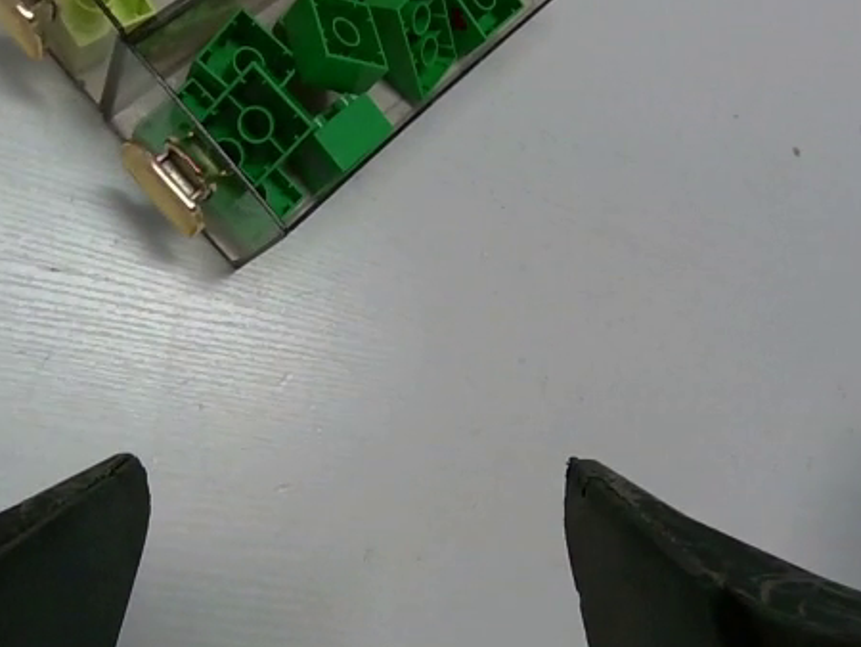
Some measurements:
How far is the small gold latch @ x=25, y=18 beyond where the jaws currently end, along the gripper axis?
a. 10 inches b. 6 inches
b. 6 inches
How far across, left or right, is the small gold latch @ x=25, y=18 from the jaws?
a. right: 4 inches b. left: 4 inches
b. left: 4 inches
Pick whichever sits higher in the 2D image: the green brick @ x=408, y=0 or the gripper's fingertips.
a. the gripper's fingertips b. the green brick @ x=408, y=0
b. the green brick @ x=408, y=0
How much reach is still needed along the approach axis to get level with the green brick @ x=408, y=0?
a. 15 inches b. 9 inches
b. 9 inches
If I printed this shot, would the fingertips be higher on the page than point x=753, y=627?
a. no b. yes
b. yes
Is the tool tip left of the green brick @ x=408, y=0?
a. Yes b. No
a. Yes
